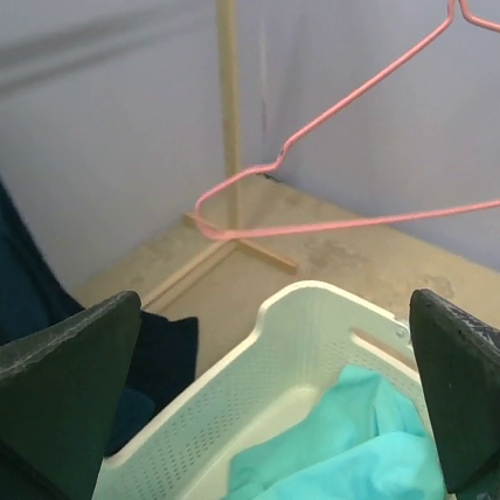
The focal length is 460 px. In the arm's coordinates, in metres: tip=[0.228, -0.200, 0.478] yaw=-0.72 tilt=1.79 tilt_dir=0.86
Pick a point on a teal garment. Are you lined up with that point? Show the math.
Teal garment: at (361, 446)
Where the gripper would land if it went straight down: below the picture
Offset right in the picture: about 0.089 m
Offset up in the picture: about 0.161 m
Picture right, in the arm's axes = (cos(yaw), sin(yaw)) = (cos(-0.72), sin(-0.72)) = (0.752, -0.659)
Picture up, in the arm's axes = (-sin(yaw), cos(yaw)) = (0.659, 0.752)
Move = offset right * picture right + offset up * picture up = 0.089 * (0.752, -0.659) + 0.161 * (0.659, 0.752) = (0.173, 0.062) m
New position = tip + move = (0.228, -0.200) + (0.173, 0.062) = (0.401, -0.138) m
Distance to move = sqrt(0.173^2 + 0.062^2) = 0.184 m
Lined up (within 0.02 m)? 0.184 >= 0.02, so no
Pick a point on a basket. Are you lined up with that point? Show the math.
Basket: at (314, 330)
Where the gripper would land if it went straight down: below the picture
Offset right in the picture: about 0.038 m
Offset up in the picture: about 0.275 m
Picture right, in the arm's axes = (cos(yaw), sin(yaw)) = (cos(-0.72), sin(-0.72)) = (0.752, -0.659)
Picture up, in the arm's axes = (-sin(yaw), cos(yaw)) = (0.659, 0.752)
Move = offset right * picture right + offset up * picture up = 0.038 * (0.752, -0.659) + 0.275 * (0.659, 0.752) = (0.210, 0.182) m
New position = tip + move = (0.228, -0.200) + (0.210, 0.182) = (0.438, -0.018) m
Distance to move = sqrt(0.210^2 + 0.182^2) = 0.278 m
Lined up (within 0.02 m)? 0.278 >= 0.02, so no
